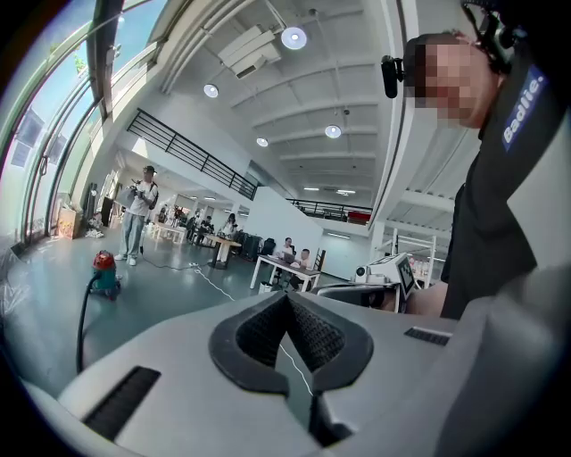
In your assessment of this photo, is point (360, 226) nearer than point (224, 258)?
No

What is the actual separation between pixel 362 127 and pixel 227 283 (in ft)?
22.942

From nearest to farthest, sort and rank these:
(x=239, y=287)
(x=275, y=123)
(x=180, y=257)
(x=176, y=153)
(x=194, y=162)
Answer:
1. (x=239, y=287)
2. (x=180, y=257)
3. (x=176, y=153)
4. (x=194, y=162)
5. (x=275, y=123)

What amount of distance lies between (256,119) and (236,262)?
6385 millimetres

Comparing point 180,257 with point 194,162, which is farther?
point 194,162

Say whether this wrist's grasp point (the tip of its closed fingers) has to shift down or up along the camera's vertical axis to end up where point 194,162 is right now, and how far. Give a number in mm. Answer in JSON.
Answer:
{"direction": "up", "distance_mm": 2472}

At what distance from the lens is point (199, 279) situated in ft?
7.462

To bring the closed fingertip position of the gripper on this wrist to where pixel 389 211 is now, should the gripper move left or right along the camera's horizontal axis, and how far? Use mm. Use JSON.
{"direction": "right", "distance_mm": 2256}

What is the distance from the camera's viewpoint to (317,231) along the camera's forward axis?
517.0cm

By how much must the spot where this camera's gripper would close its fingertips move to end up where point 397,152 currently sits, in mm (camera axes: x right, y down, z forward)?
(1429, -1009, 1209)

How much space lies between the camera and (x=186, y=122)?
11.558 ft

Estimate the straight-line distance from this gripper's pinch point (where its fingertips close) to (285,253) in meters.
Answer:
2.884

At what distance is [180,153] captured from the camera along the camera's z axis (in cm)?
366.9

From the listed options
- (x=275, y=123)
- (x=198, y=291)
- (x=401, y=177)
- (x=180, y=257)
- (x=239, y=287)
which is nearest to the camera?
(x=401, y=177)

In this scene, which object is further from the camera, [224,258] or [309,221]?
[309,221]

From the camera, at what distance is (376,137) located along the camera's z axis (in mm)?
4425

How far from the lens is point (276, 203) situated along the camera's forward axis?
6.253 m

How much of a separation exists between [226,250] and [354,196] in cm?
910.0

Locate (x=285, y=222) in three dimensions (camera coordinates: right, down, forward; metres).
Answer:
(-0.040, -0.151, 5.803)

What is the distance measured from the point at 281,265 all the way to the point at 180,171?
477.6 centimetres

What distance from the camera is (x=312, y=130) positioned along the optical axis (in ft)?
17.459

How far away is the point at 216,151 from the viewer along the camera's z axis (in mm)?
4906

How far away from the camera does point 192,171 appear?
4283 mm

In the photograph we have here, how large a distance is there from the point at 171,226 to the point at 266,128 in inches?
242.97

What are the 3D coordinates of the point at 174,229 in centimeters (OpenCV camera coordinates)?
(-415.8, 13.7, 420.6)

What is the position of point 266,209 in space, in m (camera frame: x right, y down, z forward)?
(-0.942, -0.811, 6.396)

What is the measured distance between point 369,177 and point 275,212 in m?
5.762
